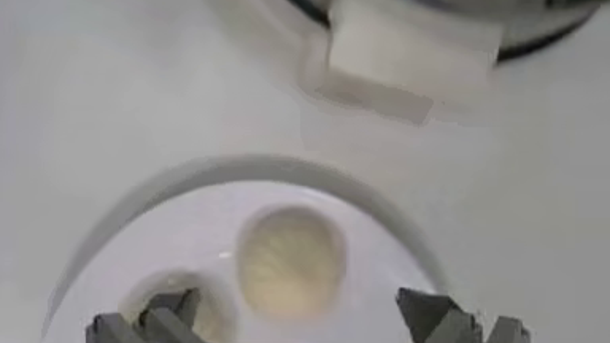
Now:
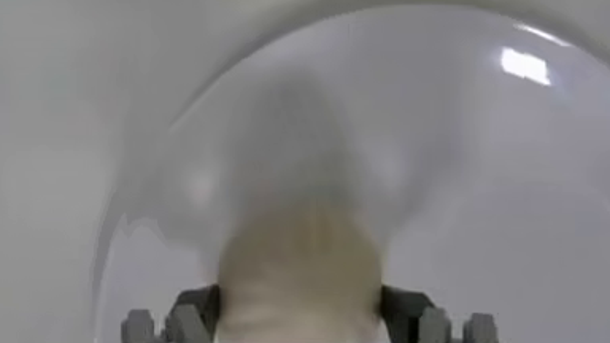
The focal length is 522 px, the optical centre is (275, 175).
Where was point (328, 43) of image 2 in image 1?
[240, 192]
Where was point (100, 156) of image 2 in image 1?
[78, 222]
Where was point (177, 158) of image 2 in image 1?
[127, 240]
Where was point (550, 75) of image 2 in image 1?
[372, 245]
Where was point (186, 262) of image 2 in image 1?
[115, 307]
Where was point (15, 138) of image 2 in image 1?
[25, 197]
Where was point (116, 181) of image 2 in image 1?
[84, 241]
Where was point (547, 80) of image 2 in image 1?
[370, 247]
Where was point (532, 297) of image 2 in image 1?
out of view
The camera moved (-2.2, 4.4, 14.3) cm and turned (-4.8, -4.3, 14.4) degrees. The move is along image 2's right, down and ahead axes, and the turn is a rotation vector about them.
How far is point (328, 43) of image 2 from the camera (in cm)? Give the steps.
Same point in image 1: (240, 192)
Lens distortion: small
Corrected for the turn = (240, 192) rotated by (4.8, 4.3, -14.4) degrees = (279, 152)
Shift in y = 152 − 43 = 109 px
Pixels from centre = 152 − 175 = -23 px
Depth = (focal length × move down − pixels from centre × move ahead) ÷ shift = (522 × 4.4 − (-23) × 14.3) ÷ 109 = (2296.8 − (-328.9)) ÷ 109 = 2625.7 ÷ 109 = 24.1 cm
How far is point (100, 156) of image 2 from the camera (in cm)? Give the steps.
Same point in image 1: (78, 222)
Lens distortion: small
Corrected for the turn = (78, 222) rotated by (4.8, 4.3, -14.4) degrees = (134, 219)
Shift in y = 219 − 156 = 63 px
Pixels from centre = 219 − 175 = 44 px
Depth = (focal length × move down − pixels from centre × move ahead) ÷ shift = (522 × 4.4 − 44 × 14.3) ÷ 63 = (2296.8 − 629.2) ÷ 63 = 1667.6 ÷ 63 = 26.5 cm
